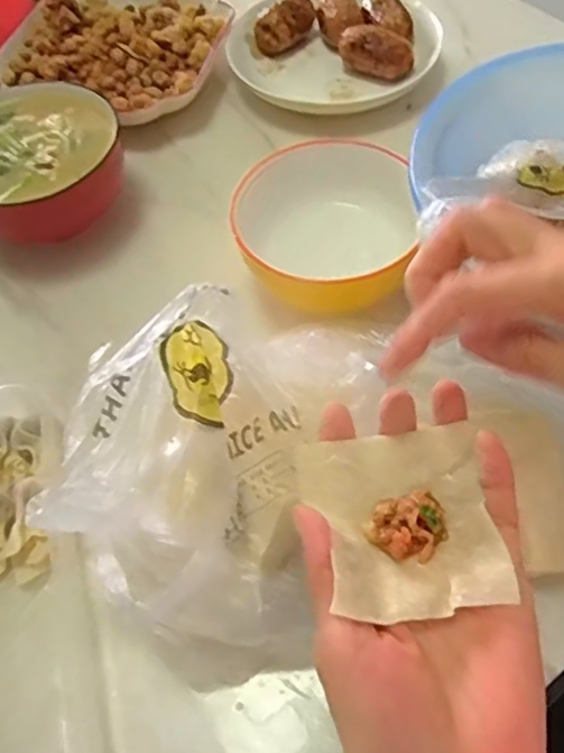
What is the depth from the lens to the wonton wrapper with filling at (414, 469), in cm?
27.9
